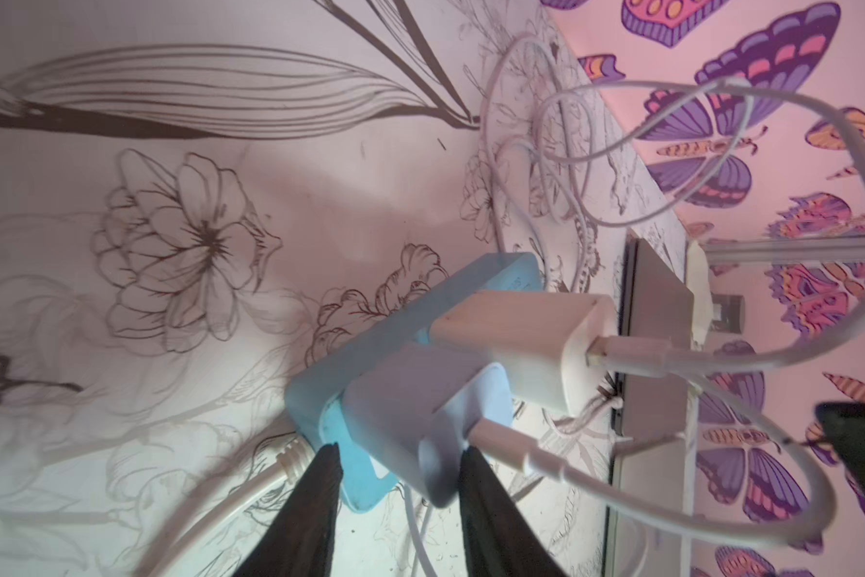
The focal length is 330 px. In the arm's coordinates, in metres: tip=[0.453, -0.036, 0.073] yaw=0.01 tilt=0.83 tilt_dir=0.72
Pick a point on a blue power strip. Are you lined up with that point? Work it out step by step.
Blue power strip: pixel (316, 387)
Spot straight below the gripper: (400, 465)
Error right in the image ≈ -0.007 m
Error up in the image ≈ 0.014 m
Image right, in the arm's axes = (cos(yaw), sin(yaw)) = (cos(0.01), sin(0.01)) = (1.000, 0.010)
Image up, in the arm's axes = (-sin(yaw), cos(yaw)) = (-0.010, 1.000)
Move = error right · image right + error up · image up = -0.007 · (1.000, 0.010) + 0.014 · (-0.010, 1.000) = (-0.007, 0.014) m
Target = tip + move = (0.453, -0.036) + (-0.007, 0.014) = (0.446, -0.022) m
Distance to move = √((-0.007)² + 0.014²) = 0.016 m
Lined up (within 0.02 m)? 0.016 < 0.02, so yes
